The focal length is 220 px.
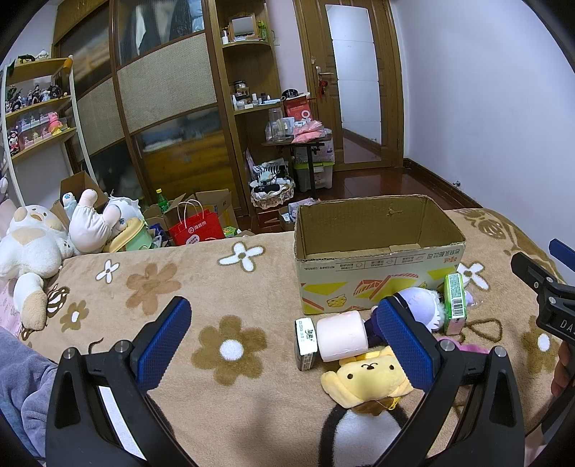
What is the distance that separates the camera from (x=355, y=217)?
37.4 cm

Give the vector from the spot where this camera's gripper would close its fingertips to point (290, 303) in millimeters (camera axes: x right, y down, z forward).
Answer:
(10, 75, 208)

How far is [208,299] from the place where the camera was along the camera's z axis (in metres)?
0.369

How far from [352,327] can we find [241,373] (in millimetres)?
160

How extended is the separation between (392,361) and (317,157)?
147.4cm

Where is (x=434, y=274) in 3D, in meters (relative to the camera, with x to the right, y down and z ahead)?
(0.211, 0.056, 0.257)

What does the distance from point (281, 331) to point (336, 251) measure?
191 mm

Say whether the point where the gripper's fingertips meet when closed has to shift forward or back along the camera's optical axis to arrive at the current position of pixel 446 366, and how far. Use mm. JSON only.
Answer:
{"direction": "back", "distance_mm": 81}

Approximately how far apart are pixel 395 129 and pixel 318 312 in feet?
6.858

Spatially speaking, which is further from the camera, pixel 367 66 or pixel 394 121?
pixel 394 121

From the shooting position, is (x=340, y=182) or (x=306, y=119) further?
(x=340, y=182)

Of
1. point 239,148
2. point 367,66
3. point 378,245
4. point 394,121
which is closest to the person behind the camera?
point 378,245

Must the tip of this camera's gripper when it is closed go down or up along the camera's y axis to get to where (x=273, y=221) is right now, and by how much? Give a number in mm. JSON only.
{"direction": "up", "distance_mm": 109}

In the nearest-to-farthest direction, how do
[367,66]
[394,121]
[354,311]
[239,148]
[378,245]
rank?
[354,311] < [378,245] < [239,148] < [367,66] < [394,121]

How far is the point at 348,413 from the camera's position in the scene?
182 mm

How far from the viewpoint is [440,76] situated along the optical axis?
103.3 cm

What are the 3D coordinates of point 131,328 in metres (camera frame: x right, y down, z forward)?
(-0.288, 0.178, 0.315)

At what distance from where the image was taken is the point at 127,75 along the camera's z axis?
85.0 centimetres

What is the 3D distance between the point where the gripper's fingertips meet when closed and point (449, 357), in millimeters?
98

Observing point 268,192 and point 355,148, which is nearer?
point 268,192

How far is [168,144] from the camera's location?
124.6cm

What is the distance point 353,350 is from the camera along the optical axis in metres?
0.201

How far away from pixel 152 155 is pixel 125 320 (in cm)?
130.6

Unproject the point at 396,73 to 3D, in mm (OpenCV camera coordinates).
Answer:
(1021, -1472, 1441)

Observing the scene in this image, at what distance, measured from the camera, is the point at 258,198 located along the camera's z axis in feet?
4.225

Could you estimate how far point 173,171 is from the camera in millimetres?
1340

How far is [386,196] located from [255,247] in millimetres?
281
